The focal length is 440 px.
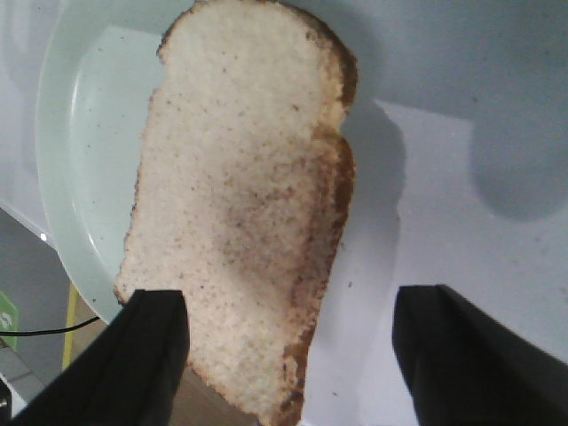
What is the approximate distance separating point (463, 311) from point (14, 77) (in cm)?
36.9

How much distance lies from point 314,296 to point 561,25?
0.111 meters

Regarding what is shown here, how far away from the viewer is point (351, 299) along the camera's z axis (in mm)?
175

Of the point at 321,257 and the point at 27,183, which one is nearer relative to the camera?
the point at 321,257

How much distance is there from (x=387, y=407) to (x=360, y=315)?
35 millimetres

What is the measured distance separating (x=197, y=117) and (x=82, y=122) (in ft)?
0.452

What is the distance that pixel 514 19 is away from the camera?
0.137 metres

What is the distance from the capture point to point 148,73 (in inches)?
9.18

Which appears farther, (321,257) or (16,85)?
(16,85)

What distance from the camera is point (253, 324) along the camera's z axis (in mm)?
154

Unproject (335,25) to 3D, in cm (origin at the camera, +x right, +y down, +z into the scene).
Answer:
(2.1, -7.0, 17.3)

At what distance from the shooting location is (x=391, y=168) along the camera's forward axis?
16.2 cm

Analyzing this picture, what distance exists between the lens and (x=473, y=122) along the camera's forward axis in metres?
0.145

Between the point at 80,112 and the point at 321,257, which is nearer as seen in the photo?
the point at 321,257

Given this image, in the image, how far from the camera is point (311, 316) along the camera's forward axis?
14.5cm

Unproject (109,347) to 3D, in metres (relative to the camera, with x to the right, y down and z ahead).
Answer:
(-0.037, 0.032, 0.096)

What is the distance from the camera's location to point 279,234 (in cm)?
14.6

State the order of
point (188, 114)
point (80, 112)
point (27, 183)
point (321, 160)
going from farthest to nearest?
point (27, 183) > point (80, 112) > point (188, 114) > point (321, 160)

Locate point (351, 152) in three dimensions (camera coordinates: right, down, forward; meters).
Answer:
(0.022, -0.016, 0.138)

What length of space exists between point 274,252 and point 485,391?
0.083 m

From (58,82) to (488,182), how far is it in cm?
24.4

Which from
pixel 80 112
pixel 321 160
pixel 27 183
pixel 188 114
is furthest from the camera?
pixel 27 183

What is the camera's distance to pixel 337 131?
5.39 inches
